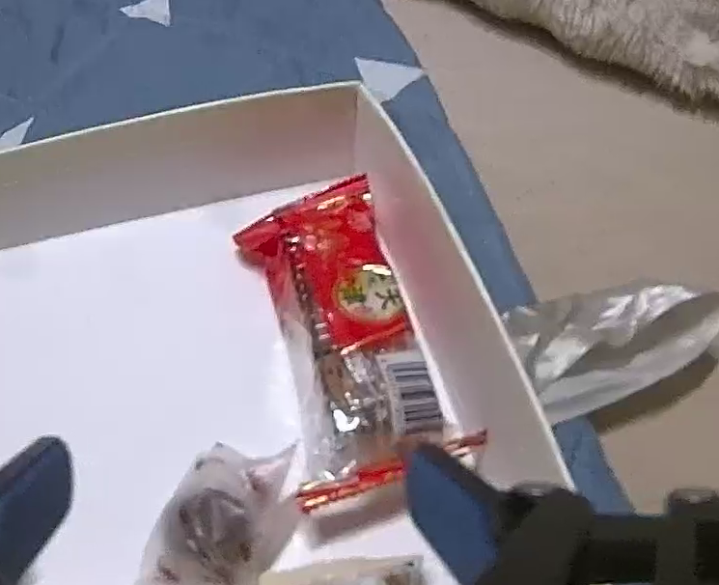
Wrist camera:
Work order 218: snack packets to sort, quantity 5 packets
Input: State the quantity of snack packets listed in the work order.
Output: The work order lists 5 packets.
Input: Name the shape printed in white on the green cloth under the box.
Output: The cloth is blue, with white triangles.
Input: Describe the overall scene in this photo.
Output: A white open box sits on a blue surface patterned with white triangles, and it holds a few packaged items, including a red and clear packet with a barcode. Dark blue-tipped gripper fingers reach in from the bottom of the view. A crumpled silvery plastic piece lies outside the box, and something fluffy and pale is at the top right.
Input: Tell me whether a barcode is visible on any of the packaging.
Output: Yes, a barcode is visible on one of the packets.
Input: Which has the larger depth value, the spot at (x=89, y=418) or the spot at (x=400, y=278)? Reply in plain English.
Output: The more distant is the spot at (x=400, y=278).
